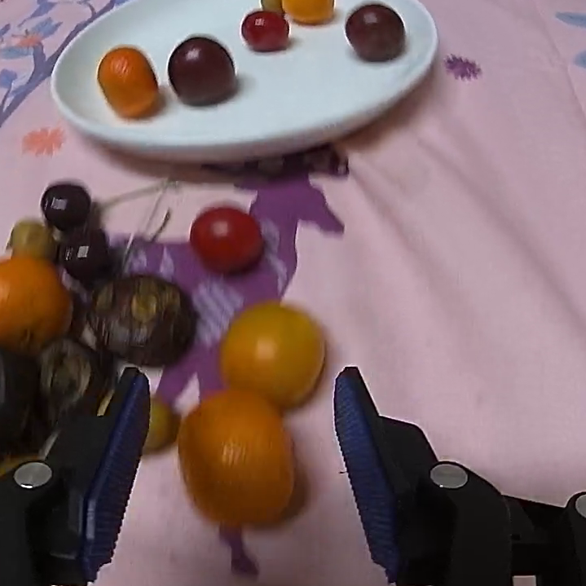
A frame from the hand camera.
Q1. Would it be accurate to say the big orange at column 233, row 447 is farther from the camera than the red tomato at column 224, row 233?
[A] yes
[B] no
A1. B

Q2. If a photographer sorted just the red tomato at column 224, row 233 and the big orange at column 233, row 447 into near and far layers, would the big orange at column 233, row 447 go in the background or the foreground?
[A] the foreground
[B] the background
A2. A

